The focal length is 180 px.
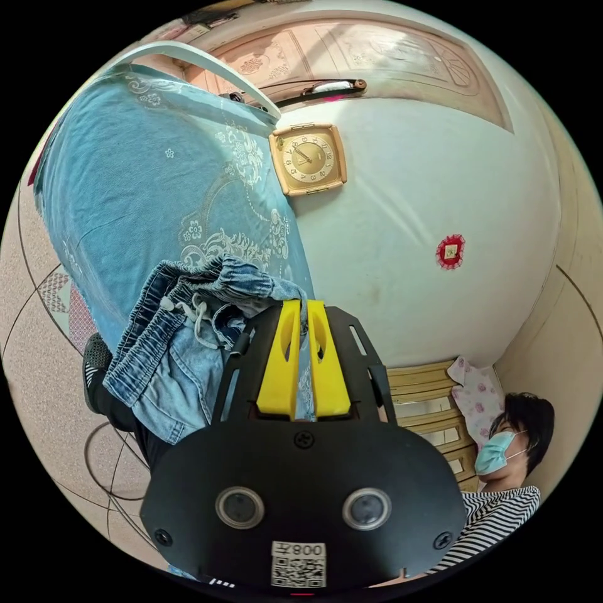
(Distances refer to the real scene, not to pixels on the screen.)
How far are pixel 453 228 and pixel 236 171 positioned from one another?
4.935 ft

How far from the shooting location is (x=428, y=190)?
2.896ft

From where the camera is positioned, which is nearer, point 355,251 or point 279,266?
point 279,266

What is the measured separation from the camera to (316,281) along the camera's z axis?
153.8 centimetres

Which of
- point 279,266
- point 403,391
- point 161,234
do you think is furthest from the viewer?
point 403,391

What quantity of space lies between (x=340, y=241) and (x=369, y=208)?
0.33 m

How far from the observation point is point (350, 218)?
1.14 meters

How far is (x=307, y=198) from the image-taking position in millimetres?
1086

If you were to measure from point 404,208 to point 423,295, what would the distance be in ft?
2.71

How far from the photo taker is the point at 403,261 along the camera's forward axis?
4.149 ft

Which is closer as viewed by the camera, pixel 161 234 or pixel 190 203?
pixel 161 234

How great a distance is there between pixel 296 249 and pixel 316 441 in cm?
120.0

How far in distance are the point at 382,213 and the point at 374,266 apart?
42.4 cm

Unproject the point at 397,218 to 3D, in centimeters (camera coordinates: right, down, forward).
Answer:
(67.6, -63.3, 106.4)

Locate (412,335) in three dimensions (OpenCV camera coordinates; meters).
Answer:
(1.237, 0.322, 1.766)

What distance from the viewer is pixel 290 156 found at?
0.83 m

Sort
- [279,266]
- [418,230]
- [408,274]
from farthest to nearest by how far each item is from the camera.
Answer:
[408,274]
[418,230]
[279,266]

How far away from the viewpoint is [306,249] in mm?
1353

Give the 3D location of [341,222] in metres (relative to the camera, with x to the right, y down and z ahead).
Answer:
(0.271, -0.608, 1.165)

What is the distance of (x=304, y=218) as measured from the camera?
1194 mm

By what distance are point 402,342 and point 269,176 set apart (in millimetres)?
2069

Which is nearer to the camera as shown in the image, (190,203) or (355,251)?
(190,203)

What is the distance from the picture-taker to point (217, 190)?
0.42 meters
